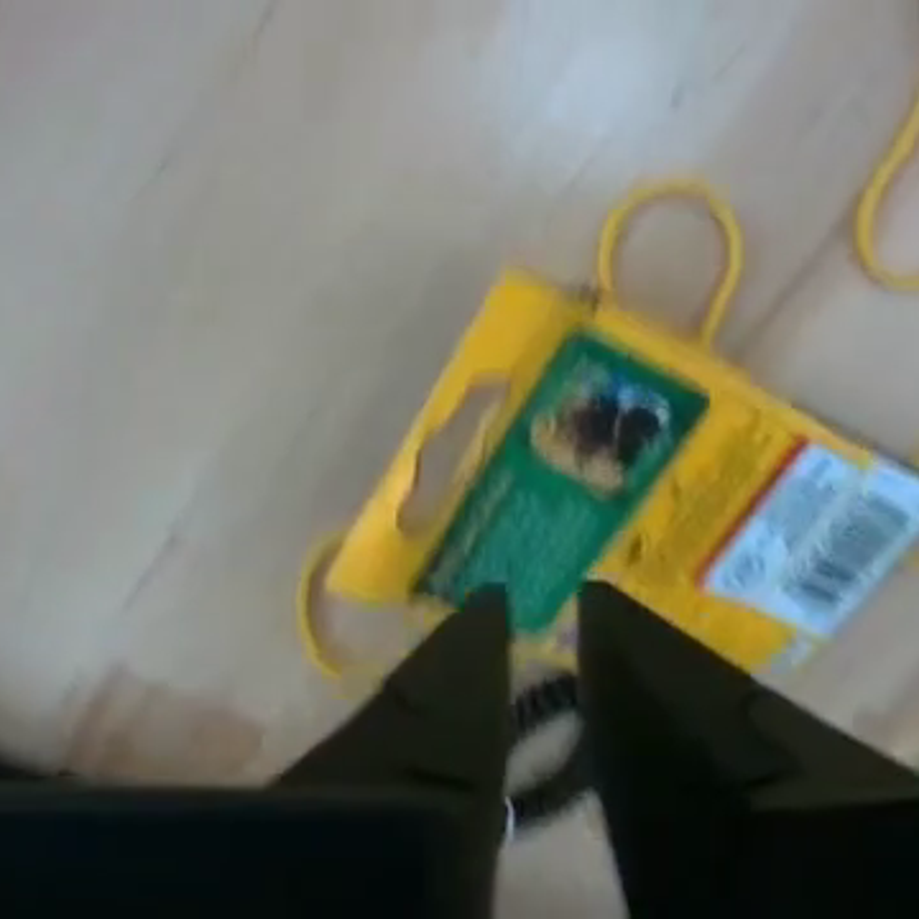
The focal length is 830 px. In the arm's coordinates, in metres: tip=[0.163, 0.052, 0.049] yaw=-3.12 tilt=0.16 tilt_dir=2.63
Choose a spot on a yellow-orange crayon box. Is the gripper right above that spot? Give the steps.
Yellow-orange crayon box: at (634, 499)
Going straight down, the gripper lands at: (494, 472)
Error right in the image ≈ 0.026 m
Error up in the image ≈ -0.006 m
Image right, in the arm's axes = (cos(yaw), sin(yaw)) = (cos(-3.12), sin(-3.12)) = (-1.000, -0.022)
Image up, in the arm's axes = (-sin(yaw), cos(yaw)) = (0.022, -1.000)
Move = error right * image right + error up * image up = 0.026 * (-1.000, -0.022) + (-0.006) * (0.022, -1.000) = (-0.026, 0.005) m
New position = tip + move = (0.163, 0.052) + (-0.026, 0.005) = (0.137, 0.057) m
Length of the move = sqrt((-0.026)^2 + 0.005^2) = 0.026 m
Lined up (within 0.02 m)? 0.026 >= 0.02, so no
